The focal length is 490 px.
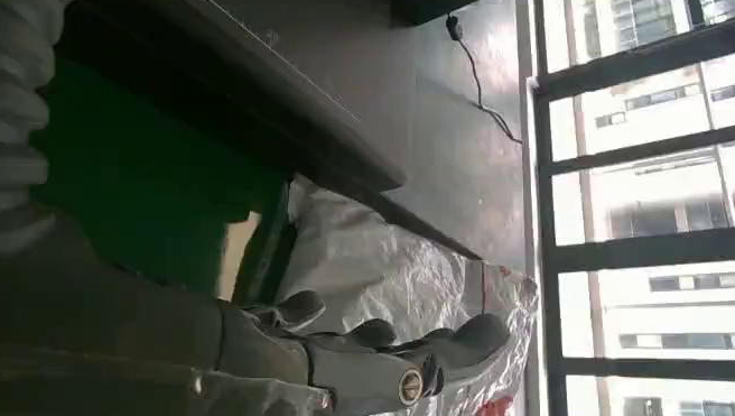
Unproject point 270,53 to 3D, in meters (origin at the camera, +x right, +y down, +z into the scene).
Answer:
(-0.053, -0.085, 0.268)

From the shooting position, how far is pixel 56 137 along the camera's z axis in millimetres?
250

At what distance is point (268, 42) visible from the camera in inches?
10.49

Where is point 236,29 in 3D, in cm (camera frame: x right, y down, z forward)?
(-6.7, -9.2, 25.0)

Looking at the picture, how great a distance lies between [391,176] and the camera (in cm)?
36.8

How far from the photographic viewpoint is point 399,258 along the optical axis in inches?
15.92

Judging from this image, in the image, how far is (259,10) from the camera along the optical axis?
264mm

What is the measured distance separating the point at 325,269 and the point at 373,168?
84mm

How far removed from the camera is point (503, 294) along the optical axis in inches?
20.57

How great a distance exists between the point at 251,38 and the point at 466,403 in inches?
15.57

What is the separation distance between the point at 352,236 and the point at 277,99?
0.138m

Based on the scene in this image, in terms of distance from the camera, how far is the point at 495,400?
0.520 metres

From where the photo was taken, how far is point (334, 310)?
0.345 meters

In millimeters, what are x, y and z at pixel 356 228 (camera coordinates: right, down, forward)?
(-8, 16, 388)

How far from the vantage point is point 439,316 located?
42.7 cm
